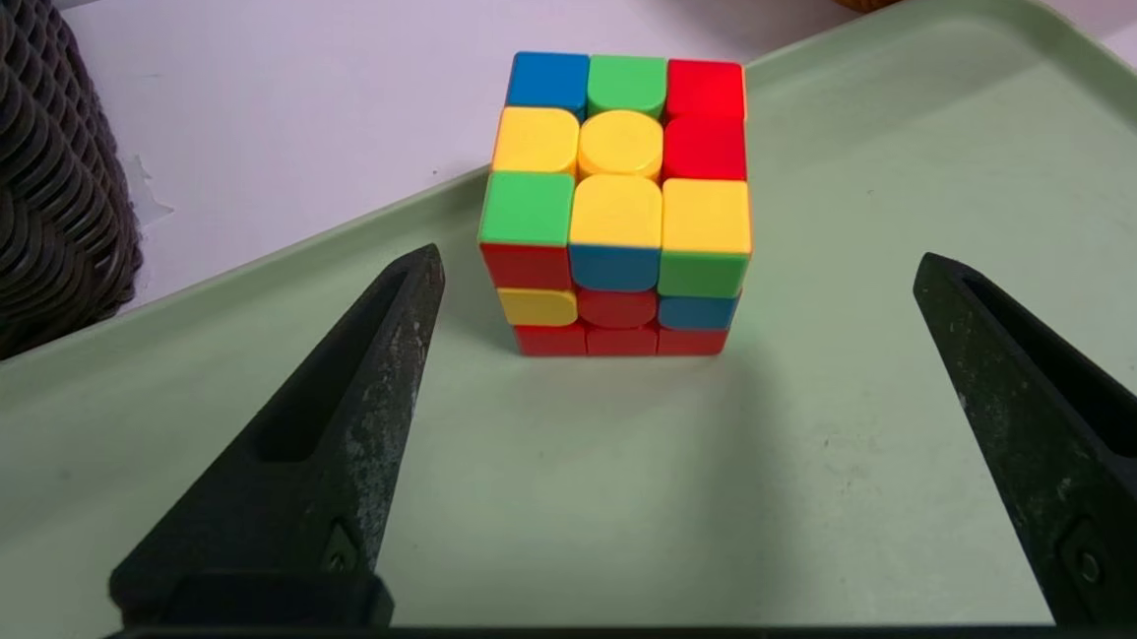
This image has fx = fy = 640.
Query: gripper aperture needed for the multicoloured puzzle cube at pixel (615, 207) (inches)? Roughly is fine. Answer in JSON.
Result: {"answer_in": 2}
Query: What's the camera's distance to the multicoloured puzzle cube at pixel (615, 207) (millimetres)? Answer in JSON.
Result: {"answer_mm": 132}
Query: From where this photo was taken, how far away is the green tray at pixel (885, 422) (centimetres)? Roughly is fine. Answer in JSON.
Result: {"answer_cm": 17}
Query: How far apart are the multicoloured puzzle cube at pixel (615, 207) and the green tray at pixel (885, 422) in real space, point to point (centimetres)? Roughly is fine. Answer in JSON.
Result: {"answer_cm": 9}
